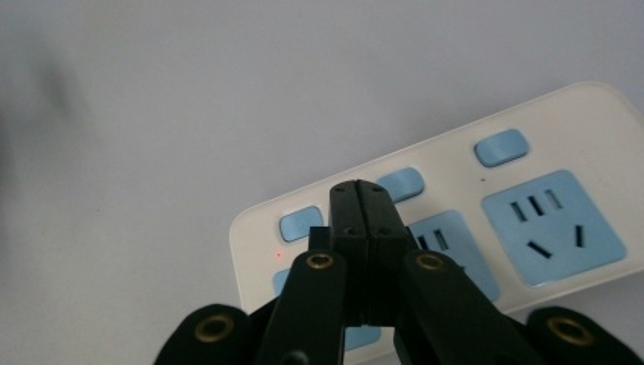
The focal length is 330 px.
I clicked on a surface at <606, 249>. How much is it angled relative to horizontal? 1 degree
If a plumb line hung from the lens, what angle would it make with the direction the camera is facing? 25 degrees
